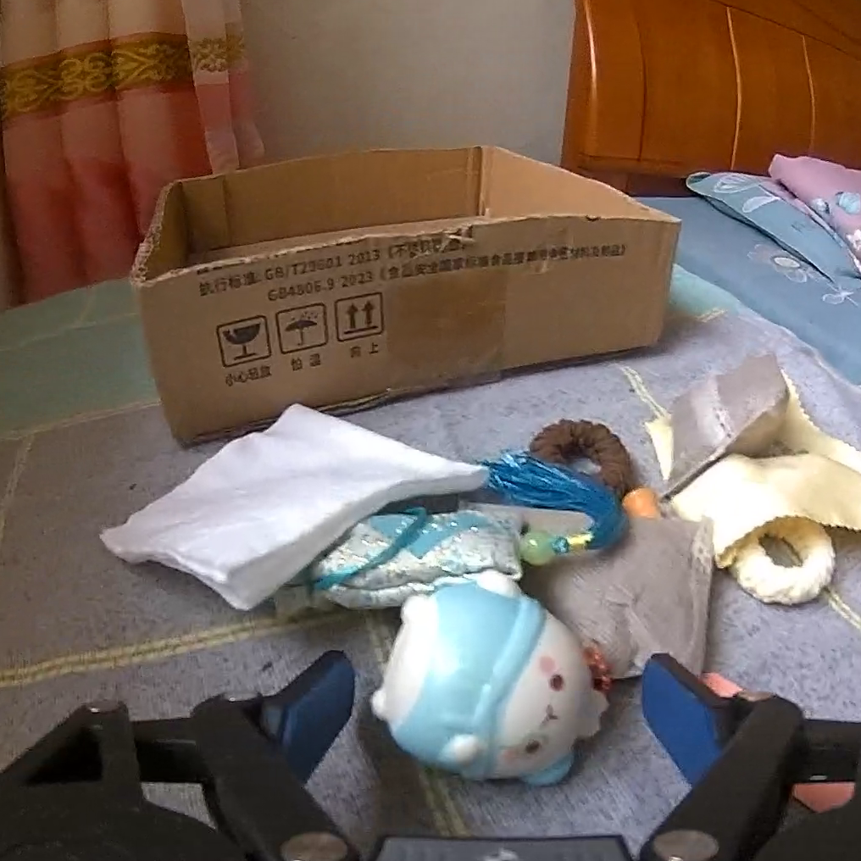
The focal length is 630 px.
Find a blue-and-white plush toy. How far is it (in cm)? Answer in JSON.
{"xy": [491, 700], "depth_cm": 12.7}
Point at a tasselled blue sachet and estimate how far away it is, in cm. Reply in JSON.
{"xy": [406, 556], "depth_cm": 15.8}
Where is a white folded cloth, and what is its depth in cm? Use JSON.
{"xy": [287, 505], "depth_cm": 17.6}
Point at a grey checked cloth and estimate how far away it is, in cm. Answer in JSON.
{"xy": [41, 590], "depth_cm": 18.1}
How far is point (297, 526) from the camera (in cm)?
16.4
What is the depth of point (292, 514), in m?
0.169
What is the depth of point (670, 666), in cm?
12.8
